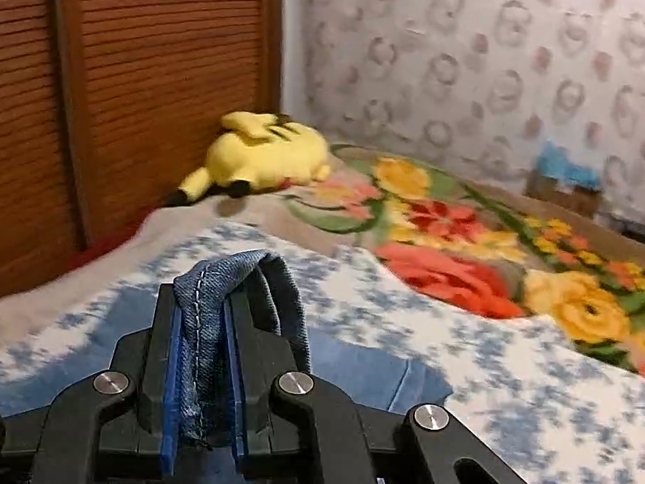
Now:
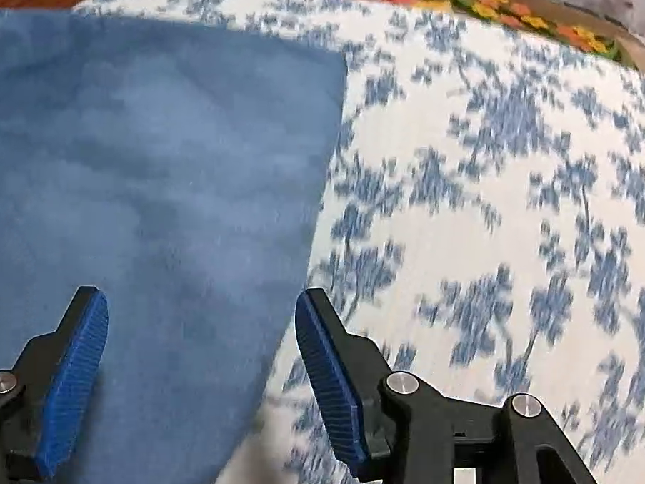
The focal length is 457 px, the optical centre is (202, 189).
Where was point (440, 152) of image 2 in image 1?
hidden
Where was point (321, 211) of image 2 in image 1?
hidden
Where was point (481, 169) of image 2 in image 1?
hidden
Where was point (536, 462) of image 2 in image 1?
on the gripper
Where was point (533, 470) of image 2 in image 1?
on the gripper
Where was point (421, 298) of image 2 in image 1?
out of view
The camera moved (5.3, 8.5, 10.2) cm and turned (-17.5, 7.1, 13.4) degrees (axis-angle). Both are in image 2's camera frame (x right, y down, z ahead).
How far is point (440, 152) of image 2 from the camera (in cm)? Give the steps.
In image 1: hidden, so can't triangulate
Estimated depth ≈ 23.4 cm
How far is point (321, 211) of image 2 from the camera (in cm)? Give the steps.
In image 1: hidden, so can't triangulate
Estimated depth ≈ 21.8 cm
